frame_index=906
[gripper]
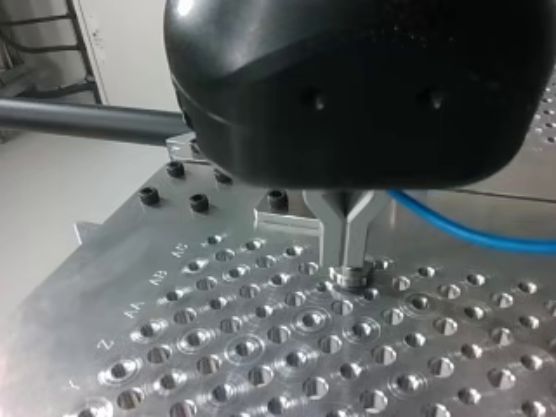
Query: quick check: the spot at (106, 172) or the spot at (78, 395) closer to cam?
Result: The spot at (78, 395).
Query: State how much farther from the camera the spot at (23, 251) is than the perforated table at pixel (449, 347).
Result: About 1.265 metres.
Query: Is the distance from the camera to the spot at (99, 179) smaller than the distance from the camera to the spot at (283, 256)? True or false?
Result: False.
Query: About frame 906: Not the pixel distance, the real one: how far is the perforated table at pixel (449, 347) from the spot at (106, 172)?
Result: About 1.709 metres.
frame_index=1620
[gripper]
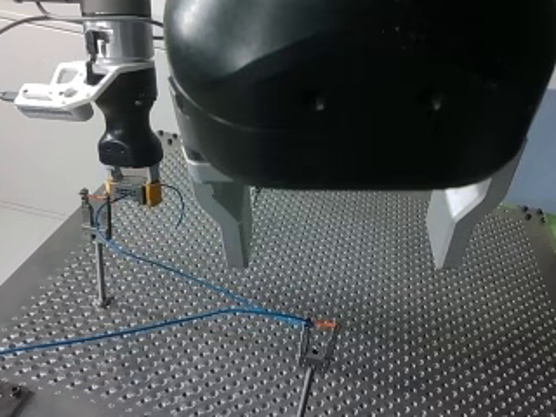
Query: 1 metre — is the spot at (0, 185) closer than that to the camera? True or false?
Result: False.
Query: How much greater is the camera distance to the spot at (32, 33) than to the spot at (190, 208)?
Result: About 0.717 metres.
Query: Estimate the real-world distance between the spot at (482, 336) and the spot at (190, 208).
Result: About 0.507 metres.
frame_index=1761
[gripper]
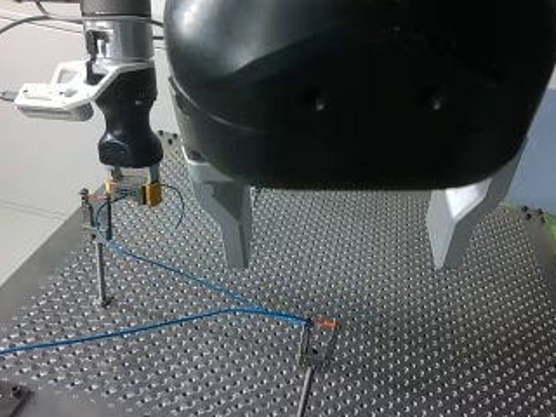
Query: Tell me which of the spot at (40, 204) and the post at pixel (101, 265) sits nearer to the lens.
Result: The post at pixel (101, 265).
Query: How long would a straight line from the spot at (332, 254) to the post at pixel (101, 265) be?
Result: About 0.361 metres.
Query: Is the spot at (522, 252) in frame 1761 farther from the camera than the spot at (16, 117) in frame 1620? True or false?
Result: False.
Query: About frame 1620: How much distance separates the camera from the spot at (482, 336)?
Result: About 0.735 metres.
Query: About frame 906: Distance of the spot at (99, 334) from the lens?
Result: About 0.209 metres.
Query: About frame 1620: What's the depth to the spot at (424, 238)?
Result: About 0.932 metres.
